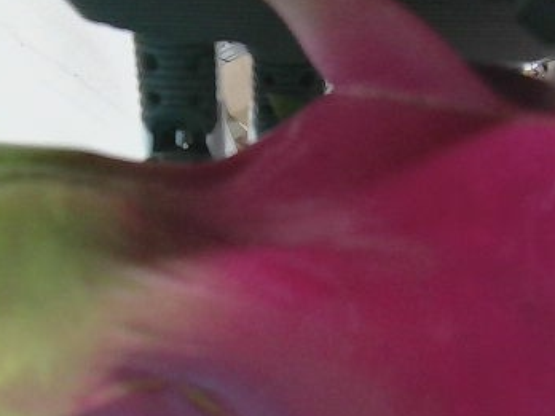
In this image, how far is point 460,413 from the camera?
7.3 centimetres

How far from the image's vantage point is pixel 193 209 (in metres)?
0.086

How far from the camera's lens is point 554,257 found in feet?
0.240

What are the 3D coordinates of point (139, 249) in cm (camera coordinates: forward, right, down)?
(8.0, -1.5, 0.5)

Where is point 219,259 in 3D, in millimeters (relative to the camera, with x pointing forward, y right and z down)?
(80, -6, 6)

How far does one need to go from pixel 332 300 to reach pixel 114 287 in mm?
23

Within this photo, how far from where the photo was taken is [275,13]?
3.63 inches

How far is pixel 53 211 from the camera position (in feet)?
0.264

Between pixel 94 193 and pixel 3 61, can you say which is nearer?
pixel 94 193

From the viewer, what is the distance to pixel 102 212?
82mm

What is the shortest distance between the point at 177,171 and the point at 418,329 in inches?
1.39

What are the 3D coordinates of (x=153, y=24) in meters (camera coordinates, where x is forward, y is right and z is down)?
(0.097, -0.016, -0.024)

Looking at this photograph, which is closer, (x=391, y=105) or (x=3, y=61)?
(x=391, y=105)

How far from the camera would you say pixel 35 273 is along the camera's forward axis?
0.251 feet

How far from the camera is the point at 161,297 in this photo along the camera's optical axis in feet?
0.255

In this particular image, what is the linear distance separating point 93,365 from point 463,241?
1.61 inches

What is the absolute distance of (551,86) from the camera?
0.264 feet

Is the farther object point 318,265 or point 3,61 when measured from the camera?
point 3,61

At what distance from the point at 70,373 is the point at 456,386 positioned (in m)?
0.040

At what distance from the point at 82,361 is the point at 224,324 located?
0.60 inches

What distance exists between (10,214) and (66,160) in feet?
0.041
